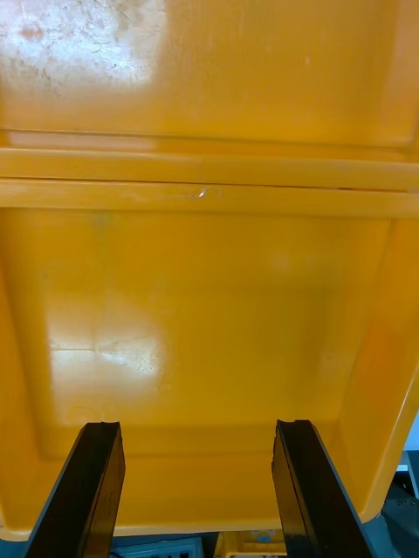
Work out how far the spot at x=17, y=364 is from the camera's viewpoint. 29.0 cm
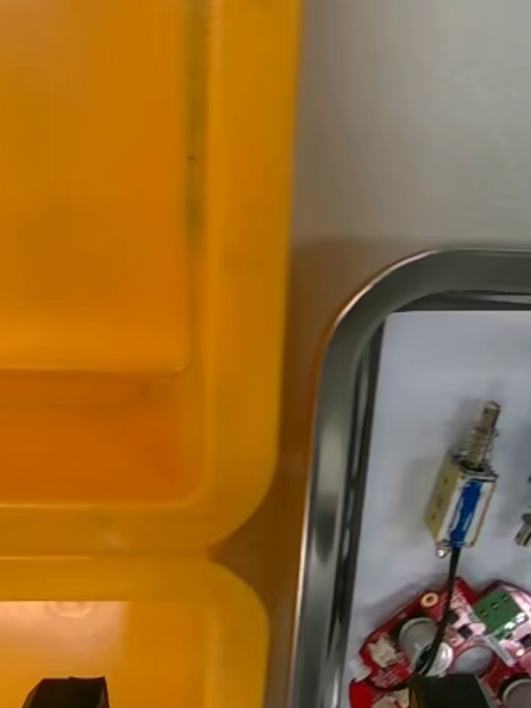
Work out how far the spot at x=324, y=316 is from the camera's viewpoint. 21.3 cm
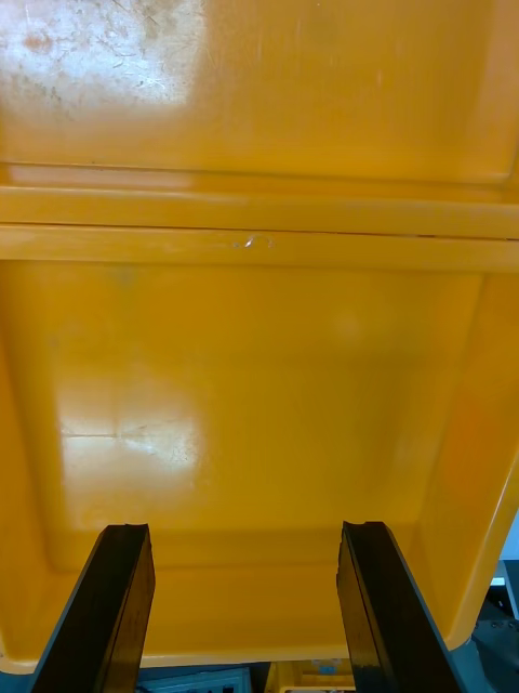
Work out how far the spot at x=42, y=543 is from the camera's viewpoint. 32.5 cm
